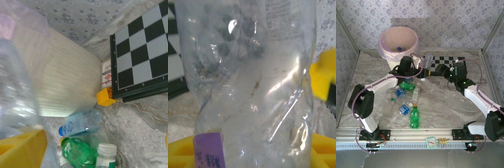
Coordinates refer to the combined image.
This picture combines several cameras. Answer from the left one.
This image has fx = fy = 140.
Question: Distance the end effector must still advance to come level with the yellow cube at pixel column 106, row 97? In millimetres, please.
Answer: ~219mm

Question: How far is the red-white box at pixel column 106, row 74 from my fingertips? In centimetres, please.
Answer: ~28.8cm

